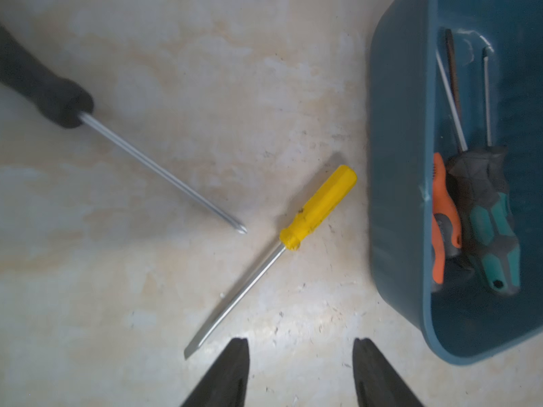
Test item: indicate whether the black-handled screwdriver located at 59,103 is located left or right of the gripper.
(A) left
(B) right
A
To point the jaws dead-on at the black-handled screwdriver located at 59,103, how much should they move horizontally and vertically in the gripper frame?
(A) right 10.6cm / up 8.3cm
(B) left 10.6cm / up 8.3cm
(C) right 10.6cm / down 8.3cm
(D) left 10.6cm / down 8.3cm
B
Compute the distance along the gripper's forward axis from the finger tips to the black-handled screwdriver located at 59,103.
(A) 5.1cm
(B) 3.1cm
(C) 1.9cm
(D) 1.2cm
A
